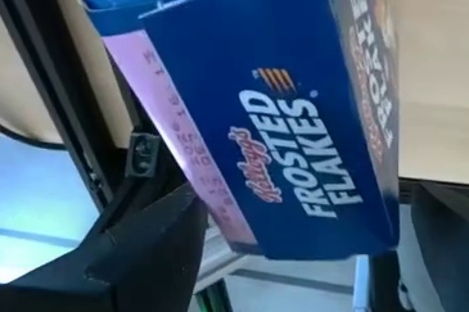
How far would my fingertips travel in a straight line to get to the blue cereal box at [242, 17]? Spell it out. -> two inches
